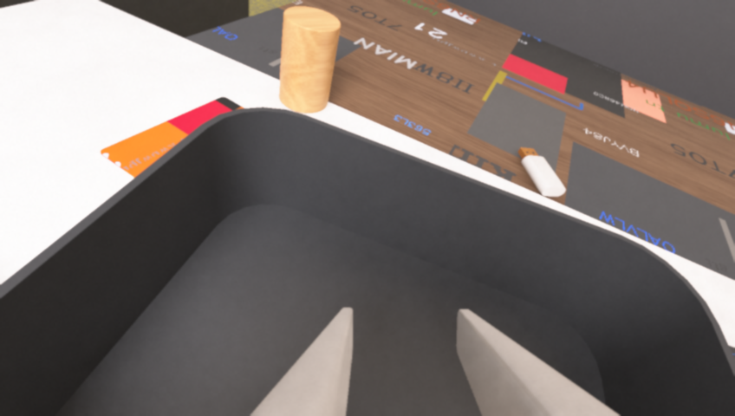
point-to-point distance the cylinder at (x=308, y=58)–the USB stick at (x=541, y=172)	175 mm
farther target (the bin at (x=317, y=242), the cylinder at (x=308, y=58))	the cylinder
lens-to-USB stick at (x=541, y=172) distance	258 mm
the spot at (x=101, y=83) z-depth	231 mm
further back: the spot at (x=696, y=118) or the spot at (x=325, y=94)	the spot at (x=696, y=118)
range to the spot at (x=23, y=152)	181 mm
